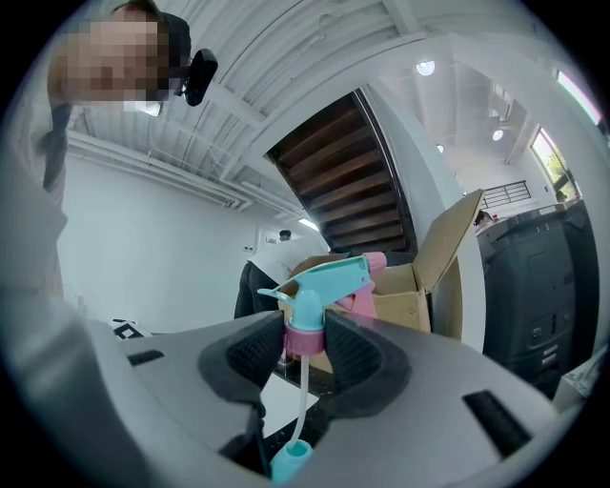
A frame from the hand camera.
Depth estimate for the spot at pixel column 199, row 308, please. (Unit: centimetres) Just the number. 179
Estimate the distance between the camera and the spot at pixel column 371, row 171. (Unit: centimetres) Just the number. 149
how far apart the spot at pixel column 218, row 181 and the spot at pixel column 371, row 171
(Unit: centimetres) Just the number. 226
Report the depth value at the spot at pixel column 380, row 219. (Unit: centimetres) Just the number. 180
